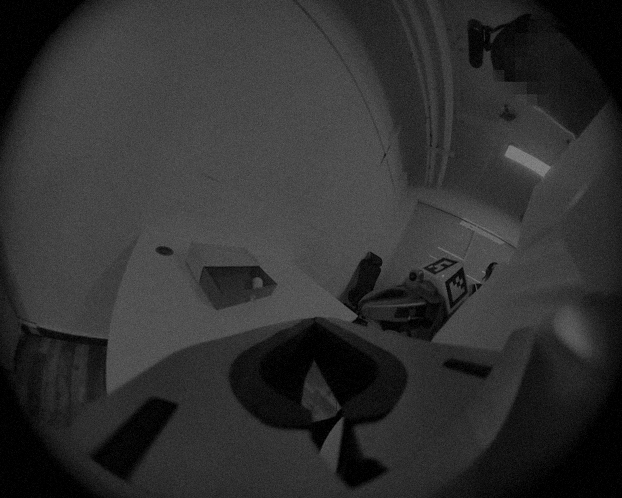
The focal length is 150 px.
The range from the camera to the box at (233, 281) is 19.0 in.
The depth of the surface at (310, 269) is 50.6 in.
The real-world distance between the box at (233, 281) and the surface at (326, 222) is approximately 32.5 in.
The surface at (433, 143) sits 46.8 in from the camera.
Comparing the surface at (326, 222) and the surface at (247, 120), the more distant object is the surface at (326, 222).
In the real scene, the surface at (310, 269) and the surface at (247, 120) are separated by 44.3 in, point to point.
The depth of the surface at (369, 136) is 39.5 in.
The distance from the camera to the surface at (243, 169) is 21.9 in.
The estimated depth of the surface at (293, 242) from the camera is 38.5 in.
